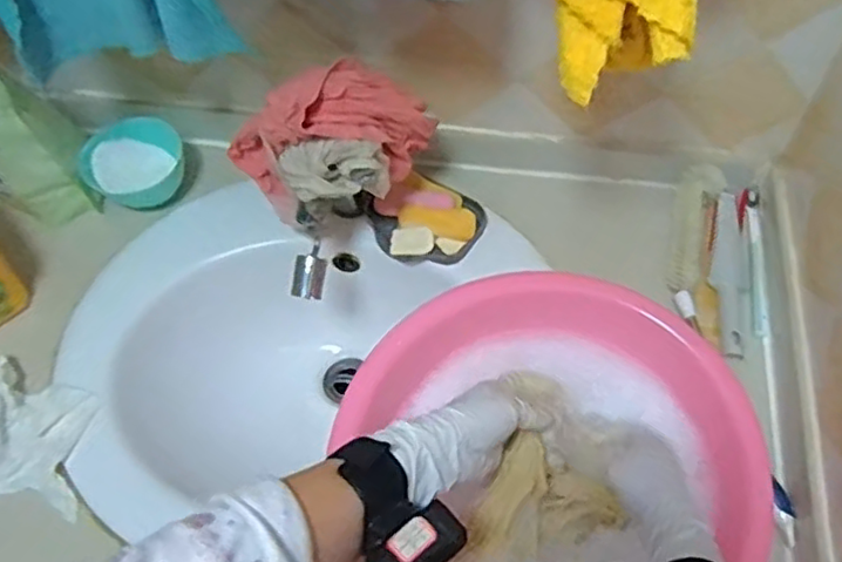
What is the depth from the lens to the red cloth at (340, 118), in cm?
67.0
